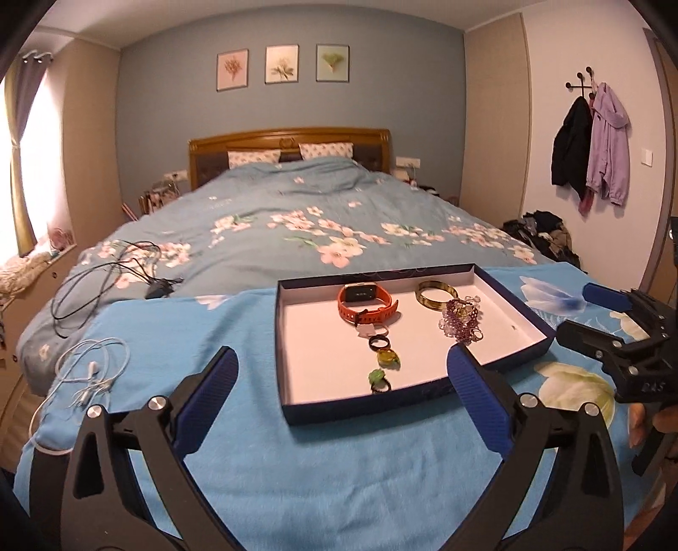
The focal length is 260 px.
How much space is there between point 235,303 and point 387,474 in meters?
0.26

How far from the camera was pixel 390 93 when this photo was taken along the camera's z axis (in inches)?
77.28

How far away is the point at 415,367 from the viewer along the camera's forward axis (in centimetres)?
23.6

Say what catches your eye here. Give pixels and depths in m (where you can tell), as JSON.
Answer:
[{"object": "brown bangle", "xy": [437, 294]}, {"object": "tray", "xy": [413, 346], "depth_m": 0.263}, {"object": "green-topped ring", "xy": [380, 379]}, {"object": "dark band", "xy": [376, 341]}, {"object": "blue flowered blanket", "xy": [339, 488], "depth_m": 0.133}, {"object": "orange watch", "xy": [367, 302]}]

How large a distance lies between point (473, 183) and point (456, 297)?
2450 mm

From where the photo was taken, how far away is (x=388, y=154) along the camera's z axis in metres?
2.15

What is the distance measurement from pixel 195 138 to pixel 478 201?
2740mm

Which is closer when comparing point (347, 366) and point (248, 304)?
point (347, 366)

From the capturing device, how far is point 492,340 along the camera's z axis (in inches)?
10.37

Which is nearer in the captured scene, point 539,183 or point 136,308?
point 136,308

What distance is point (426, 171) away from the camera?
237.6 cm

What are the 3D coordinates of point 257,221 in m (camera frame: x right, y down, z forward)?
(-0.259, -0.159, 0.759)

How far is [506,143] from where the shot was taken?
5.552 ft

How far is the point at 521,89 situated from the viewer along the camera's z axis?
1.31 metres

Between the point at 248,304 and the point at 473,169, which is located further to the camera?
the point at 473,169

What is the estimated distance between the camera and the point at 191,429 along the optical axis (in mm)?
63

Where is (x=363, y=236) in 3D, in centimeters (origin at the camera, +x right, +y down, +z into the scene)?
(6.1, -10.6, 74.5)

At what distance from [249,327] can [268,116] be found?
2236mm
